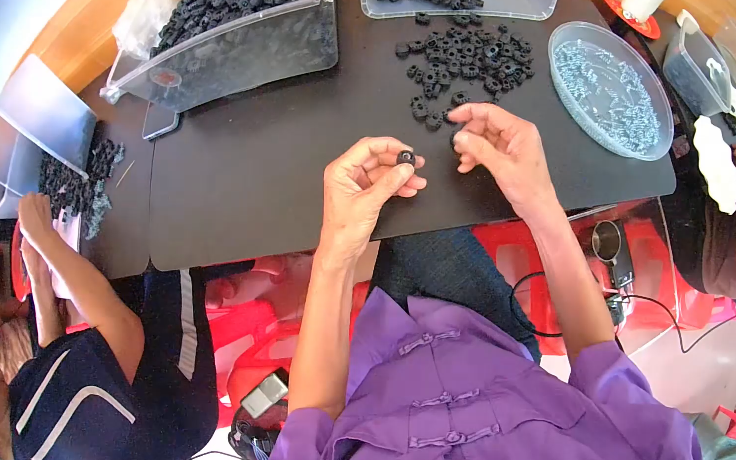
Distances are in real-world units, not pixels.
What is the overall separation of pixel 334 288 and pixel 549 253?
0.21 m

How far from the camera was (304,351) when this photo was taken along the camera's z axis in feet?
0.98

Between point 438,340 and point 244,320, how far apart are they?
0.80 metres

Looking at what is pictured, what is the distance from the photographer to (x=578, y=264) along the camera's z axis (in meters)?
0.25

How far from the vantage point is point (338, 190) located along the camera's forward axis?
260 millimetres

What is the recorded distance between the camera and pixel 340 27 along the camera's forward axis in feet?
1.22

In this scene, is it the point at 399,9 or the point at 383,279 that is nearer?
the point at 399,9

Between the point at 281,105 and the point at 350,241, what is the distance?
0.815 feet

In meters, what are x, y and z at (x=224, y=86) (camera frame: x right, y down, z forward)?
(-0.189, -0.185, 0.328)

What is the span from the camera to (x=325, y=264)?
274mm

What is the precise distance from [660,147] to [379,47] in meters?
0.44

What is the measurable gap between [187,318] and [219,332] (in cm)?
36.2

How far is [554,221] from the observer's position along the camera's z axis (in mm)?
236

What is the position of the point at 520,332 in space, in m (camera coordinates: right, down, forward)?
(0.231, 0.158, 0.402)

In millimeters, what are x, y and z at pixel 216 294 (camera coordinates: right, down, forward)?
(-579, 240, 1025)

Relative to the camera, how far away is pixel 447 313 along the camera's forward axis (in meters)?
0.41

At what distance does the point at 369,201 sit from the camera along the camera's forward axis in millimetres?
262

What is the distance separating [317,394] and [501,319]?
0.915ft

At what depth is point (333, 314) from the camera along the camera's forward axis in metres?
0.30
